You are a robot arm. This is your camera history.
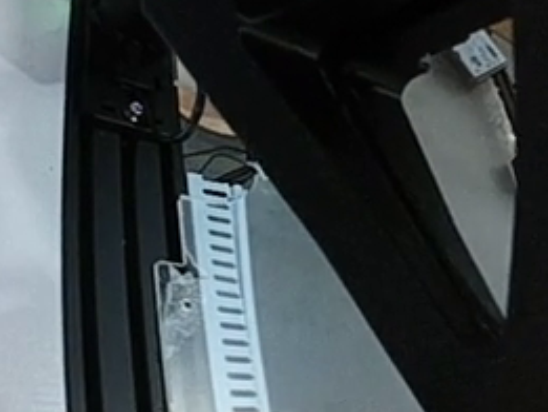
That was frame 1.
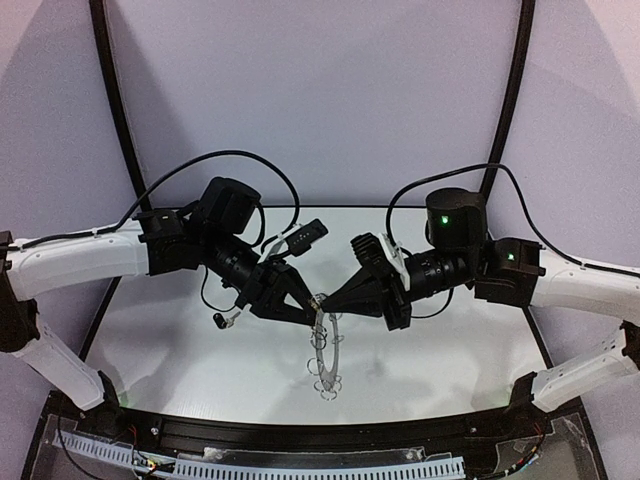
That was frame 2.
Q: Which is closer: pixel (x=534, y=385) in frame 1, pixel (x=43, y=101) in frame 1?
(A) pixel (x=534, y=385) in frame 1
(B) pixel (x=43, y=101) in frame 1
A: (A)
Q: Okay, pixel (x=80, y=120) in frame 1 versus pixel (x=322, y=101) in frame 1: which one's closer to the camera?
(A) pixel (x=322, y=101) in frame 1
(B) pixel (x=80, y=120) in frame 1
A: (A)
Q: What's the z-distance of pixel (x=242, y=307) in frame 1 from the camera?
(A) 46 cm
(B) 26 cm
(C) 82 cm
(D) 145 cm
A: (A)
